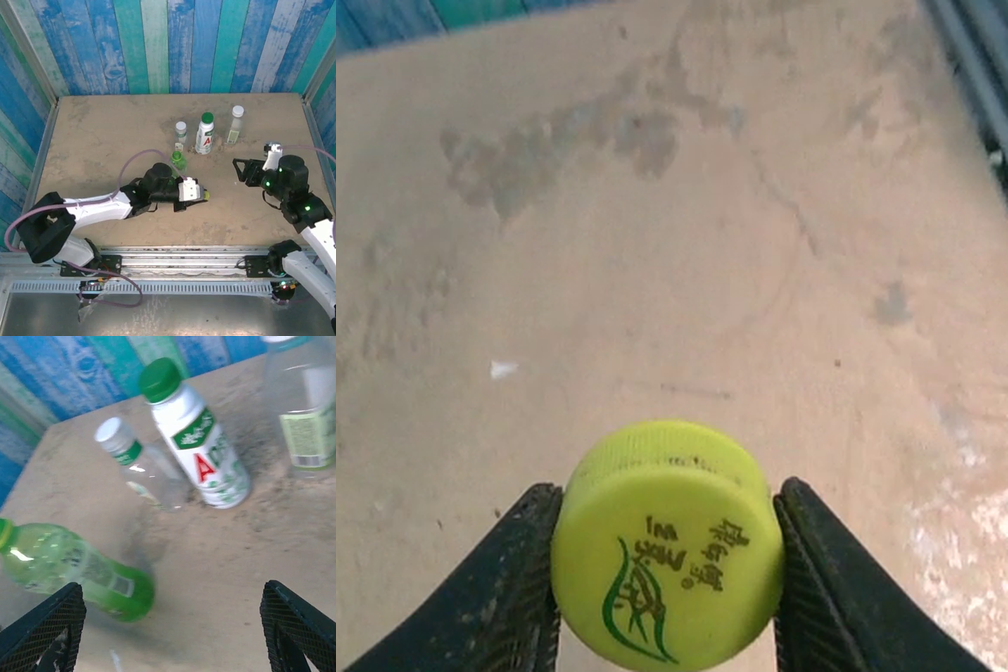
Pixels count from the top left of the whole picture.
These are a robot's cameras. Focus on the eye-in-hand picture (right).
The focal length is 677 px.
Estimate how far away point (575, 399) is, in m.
0.291
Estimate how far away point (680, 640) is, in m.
0.082
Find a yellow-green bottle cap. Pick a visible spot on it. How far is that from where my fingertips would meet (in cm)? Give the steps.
Where the fingertips would meet: at (667, 517), depth ≈ 9.5 cm
Yellow-green bottle cap: at (666, 543), depth ≈ 8.0 cm
Forward = object depth - fingertip depth = 8.0 - 9.5 = -1.5 cm
Right of the fingertips ≈ 0.0 cm
Down from the fingertips ≈ -0.2 cm
Total distance = sqrt(forward^2 + right^2 + down^2) = sqrt((-1.5)^2 + 0.0^2 + (-0.2)^2) = 1.5 cm
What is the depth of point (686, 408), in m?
0.275
